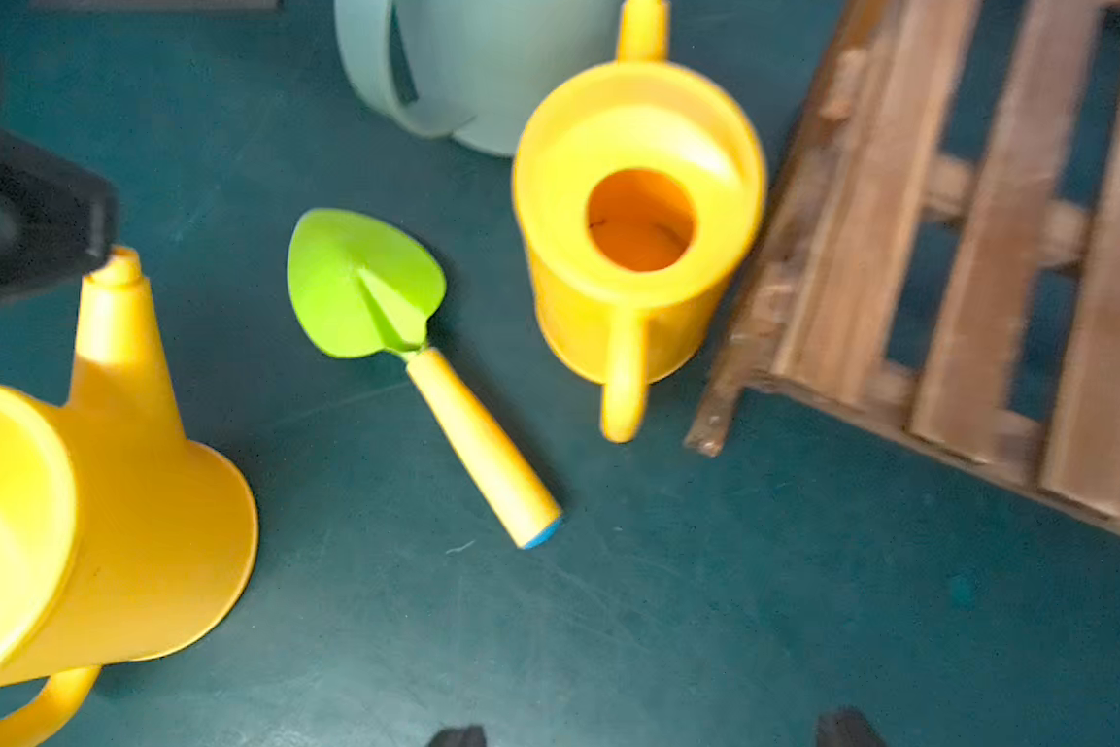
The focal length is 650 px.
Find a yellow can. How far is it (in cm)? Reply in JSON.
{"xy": [640, 167], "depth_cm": 25.8}
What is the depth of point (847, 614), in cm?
33.3
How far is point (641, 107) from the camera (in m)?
0.255
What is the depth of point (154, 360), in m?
0.241
